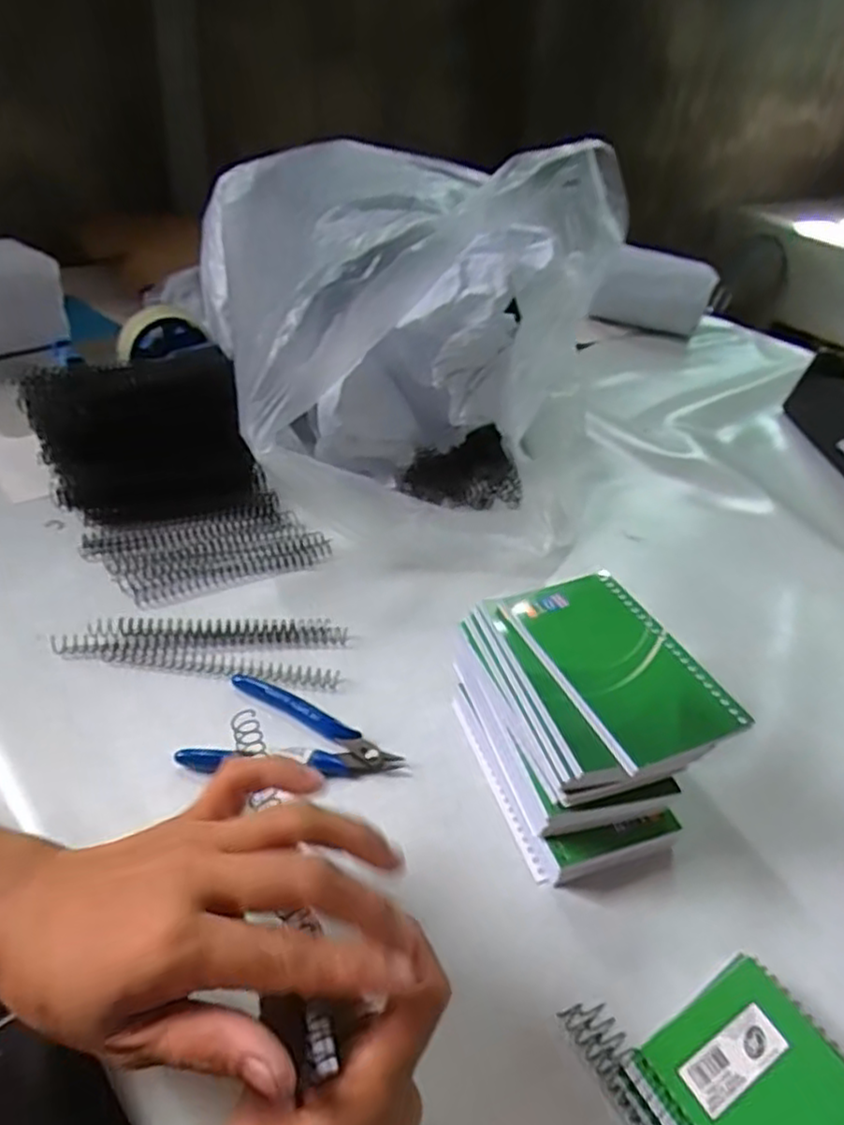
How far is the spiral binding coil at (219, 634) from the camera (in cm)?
48.6
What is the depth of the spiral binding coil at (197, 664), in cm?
46.2
